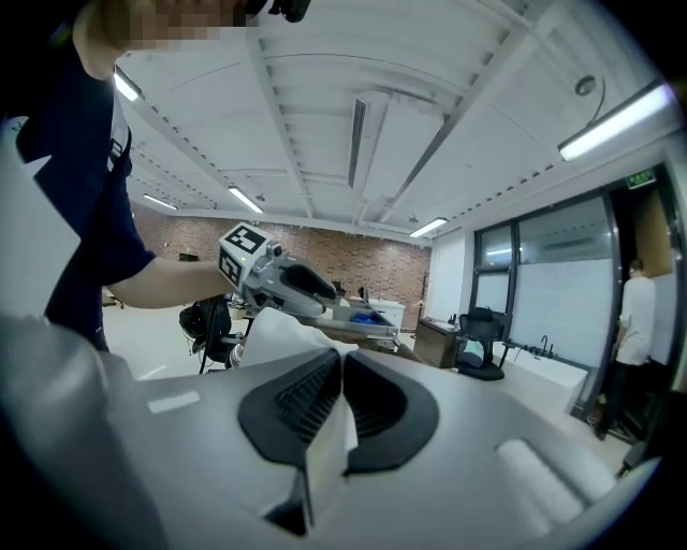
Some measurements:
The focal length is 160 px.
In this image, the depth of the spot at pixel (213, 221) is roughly 3.85 metres.
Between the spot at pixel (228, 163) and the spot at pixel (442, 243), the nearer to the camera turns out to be the spot at pixel (228, 163).
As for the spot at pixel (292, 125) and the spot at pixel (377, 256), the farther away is the spot at pixel (377, 256).
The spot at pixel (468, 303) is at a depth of 2.84 metres.
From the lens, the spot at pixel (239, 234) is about 0.23 metres away.
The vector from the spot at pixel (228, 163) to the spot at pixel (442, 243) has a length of 4.89 metres.
